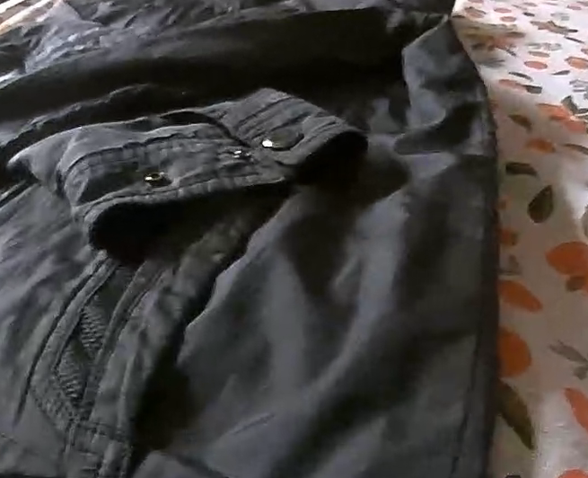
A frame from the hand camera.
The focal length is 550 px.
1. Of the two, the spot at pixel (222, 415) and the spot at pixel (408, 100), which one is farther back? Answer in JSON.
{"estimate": "spot at pixel (408, 100)"}
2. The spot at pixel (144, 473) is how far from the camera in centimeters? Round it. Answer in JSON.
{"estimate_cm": 13}
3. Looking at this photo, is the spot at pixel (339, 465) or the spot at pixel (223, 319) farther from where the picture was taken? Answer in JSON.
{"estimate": "spot at pixel (223, 319)"}
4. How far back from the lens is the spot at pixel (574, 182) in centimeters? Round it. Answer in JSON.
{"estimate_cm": 27}
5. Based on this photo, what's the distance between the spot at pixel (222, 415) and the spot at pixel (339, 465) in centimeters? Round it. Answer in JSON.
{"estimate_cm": 4}
